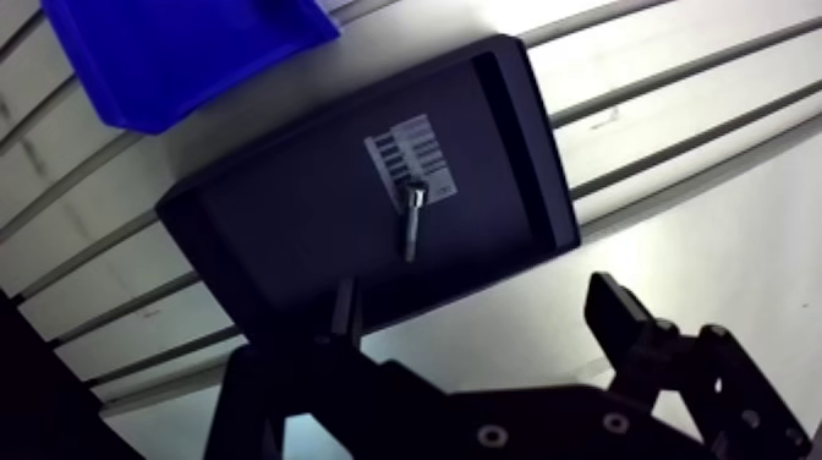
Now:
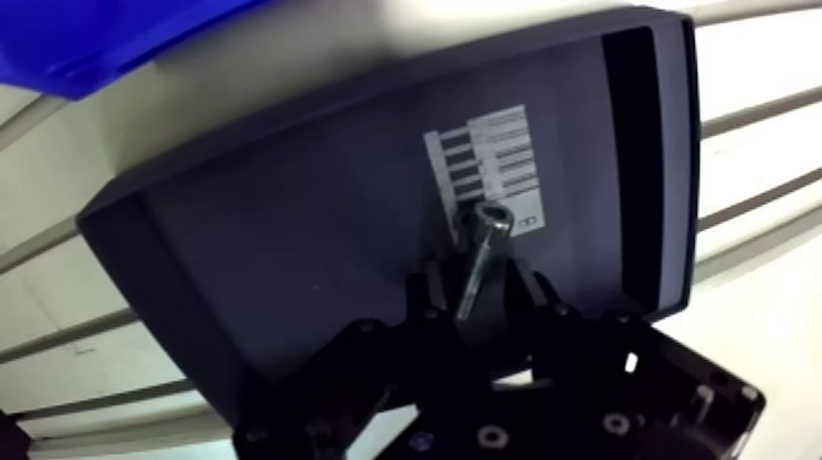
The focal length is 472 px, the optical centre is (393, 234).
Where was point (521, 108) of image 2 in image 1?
[424, 115]
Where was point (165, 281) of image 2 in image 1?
[212, 247]
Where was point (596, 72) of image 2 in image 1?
[473, 85]
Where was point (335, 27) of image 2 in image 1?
[304, 80]
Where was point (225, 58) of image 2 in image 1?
[241, 104]
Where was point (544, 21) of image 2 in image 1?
[434, 57]
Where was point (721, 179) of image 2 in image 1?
[603, 146]
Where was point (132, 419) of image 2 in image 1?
[186, 369]
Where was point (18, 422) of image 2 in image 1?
[92, 388]
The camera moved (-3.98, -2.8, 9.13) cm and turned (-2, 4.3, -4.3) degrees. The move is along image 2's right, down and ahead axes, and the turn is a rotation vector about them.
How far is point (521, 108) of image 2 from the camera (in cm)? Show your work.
Same point in image 1: (424, 115)
Lens distortion: small
With the camera's turn undone = (424, 115) rotated by (2, -4.3, 4.3) degrees = (398, 99)
Shift in x = 398 - 521 = -123 px
Pixels from centre = 398 - 393 = 5 px
Depth = (focal length · move right - pixels from centre · move ahead) / shift = (472 · (-3.98) - 5 · 9.13) / (-123) = (-1878.56 - 45.65) / (-123) = -1924.21 / (-123) = 15.6 cm
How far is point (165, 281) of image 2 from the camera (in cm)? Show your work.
Same point in image 1: (212, 247)
Lens distortion: too large to triangulate
Estimated depth ≈ 16.4 cm
